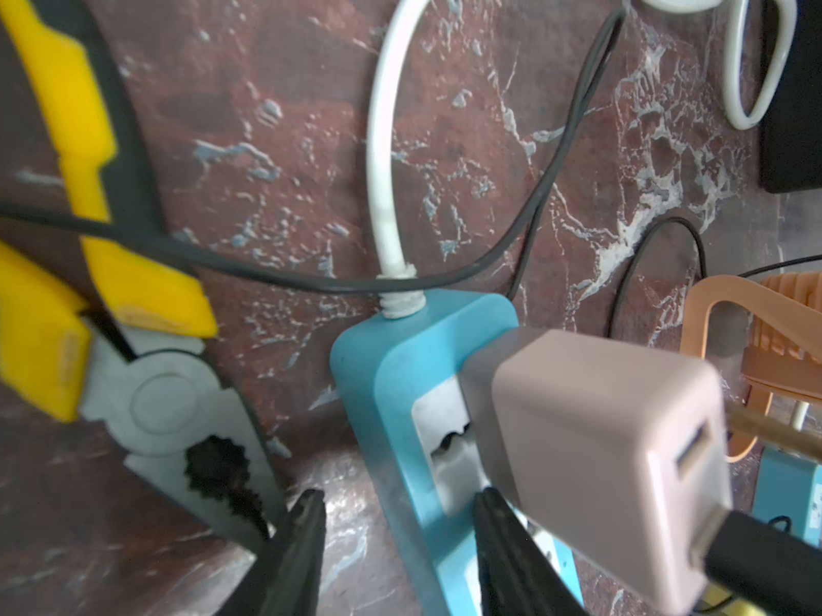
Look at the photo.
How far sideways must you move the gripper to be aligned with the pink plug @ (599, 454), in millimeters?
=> 35 mm right
